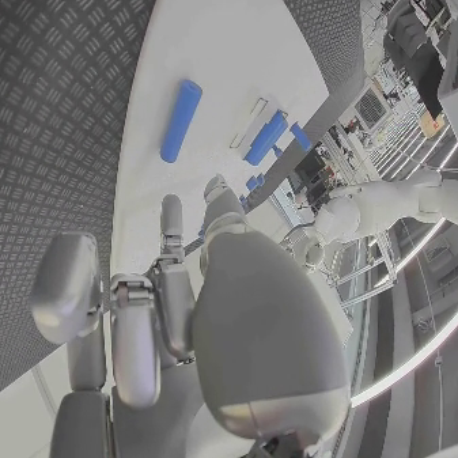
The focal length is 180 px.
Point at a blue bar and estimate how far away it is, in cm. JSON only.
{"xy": [180, 118], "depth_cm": 10.8}
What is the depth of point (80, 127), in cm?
8.2
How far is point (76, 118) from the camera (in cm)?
7.7
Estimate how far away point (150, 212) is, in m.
0.200
